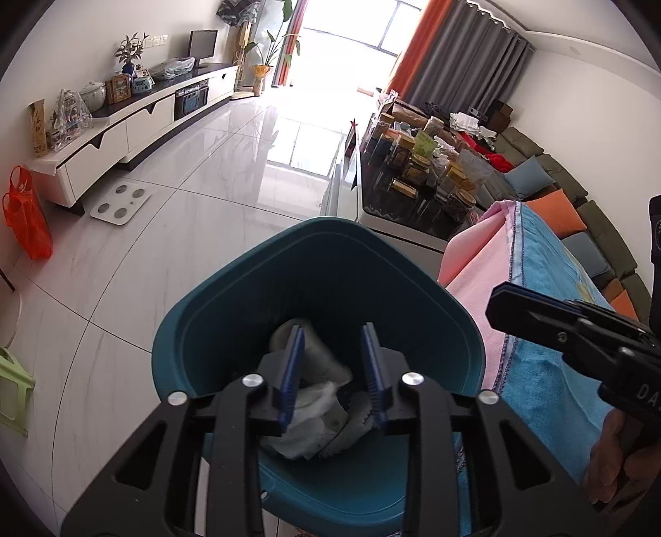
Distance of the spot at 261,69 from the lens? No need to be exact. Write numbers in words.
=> eighty-two inches
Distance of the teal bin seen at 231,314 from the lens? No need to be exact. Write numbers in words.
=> seven inches
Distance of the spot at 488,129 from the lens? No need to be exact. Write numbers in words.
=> ninety-eight inches
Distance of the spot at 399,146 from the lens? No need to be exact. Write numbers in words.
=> thirty-five inches
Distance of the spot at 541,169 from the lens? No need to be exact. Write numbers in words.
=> fifty-nine inches
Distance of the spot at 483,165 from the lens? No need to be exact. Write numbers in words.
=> thirty-four inches
